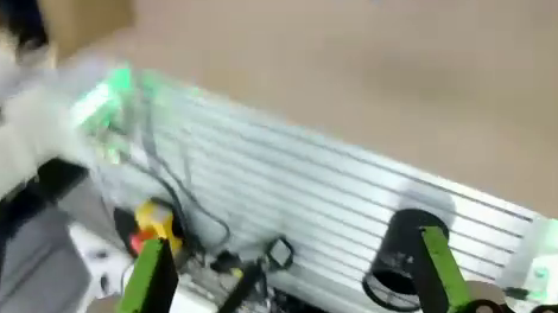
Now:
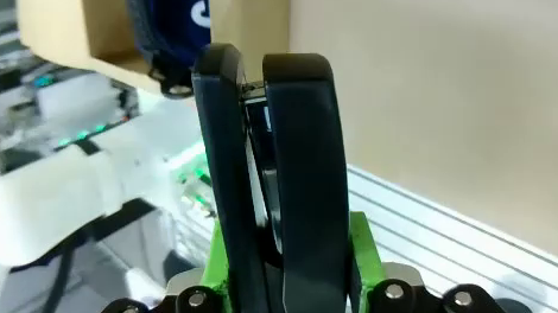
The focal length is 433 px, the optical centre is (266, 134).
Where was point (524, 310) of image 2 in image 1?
[434, 220]
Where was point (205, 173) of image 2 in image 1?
[113, 121]
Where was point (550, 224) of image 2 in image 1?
[402, 138]
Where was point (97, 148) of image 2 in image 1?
[5, 120]
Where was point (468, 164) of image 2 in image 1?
[305, 85]
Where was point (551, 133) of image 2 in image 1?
[380, 45]
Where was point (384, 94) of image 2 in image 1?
[215, 27]
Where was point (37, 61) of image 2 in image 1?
out of view
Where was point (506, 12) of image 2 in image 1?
out of view
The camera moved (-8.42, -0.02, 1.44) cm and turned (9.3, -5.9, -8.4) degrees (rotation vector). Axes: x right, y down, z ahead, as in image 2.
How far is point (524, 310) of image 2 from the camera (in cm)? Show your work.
Same point in image 1: (434, 220)
Lens distortion: too large to triangulate
Depth by eye: about 43.5 cm
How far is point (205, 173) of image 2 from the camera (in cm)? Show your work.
Same point in image 1: (113, 121)
Lens distortion: too large to triangulate
Depth by eye: about 68.2 cm
